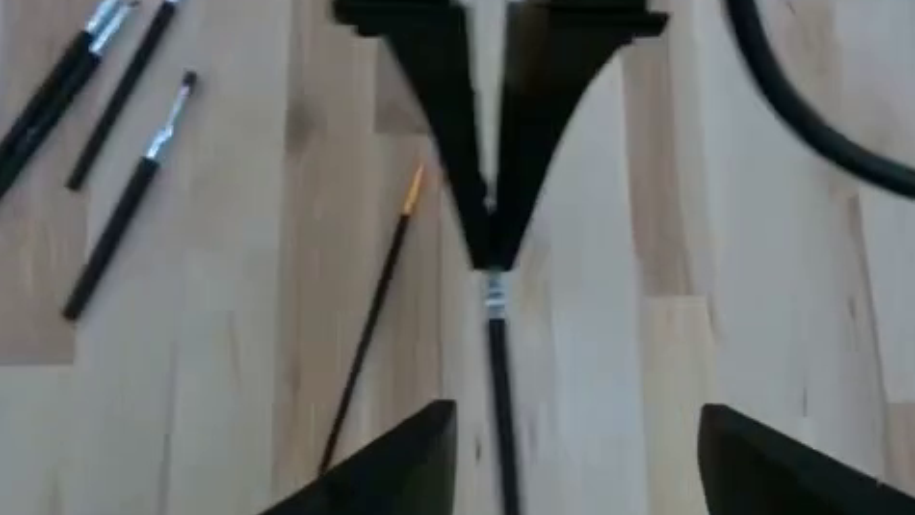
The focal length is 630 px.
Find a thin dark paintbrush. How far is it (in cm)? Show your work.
Position in the image: (149, 164)
Opposite edges: (69, 318), (196, 76)
Apparent size = √((196 - 69)² + (318 - 76)²) = 273 px
Real size ≈ 13.0 cm
Distance from the camera = focal length · real size / apparent size = 630 · 13.0 / 273 = 30.0 cm
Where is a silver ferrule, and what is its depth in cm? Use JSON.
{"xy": [166, 132], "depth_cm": 30.0}
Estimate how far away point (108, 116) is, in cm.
29.7
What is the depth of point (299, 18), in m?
0.321
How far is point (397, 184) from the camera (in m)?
0.313
